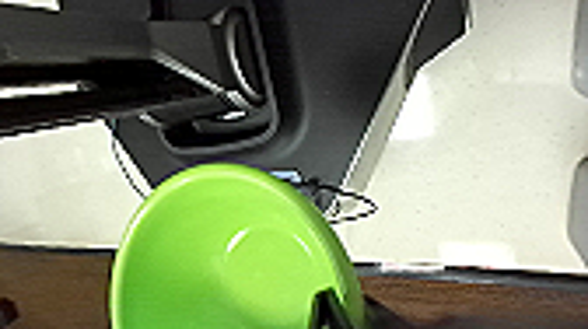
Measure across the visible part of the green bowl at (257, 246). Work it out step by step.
Real size ≈ 11.0 cm
Endpoints: (120, 246), (341, 246)
Size in the image = 341 - 120 = 221 px
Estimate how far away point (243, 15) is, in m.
0.379
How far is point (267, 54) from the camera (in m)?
0.400
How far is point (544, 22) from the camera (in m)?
0.553
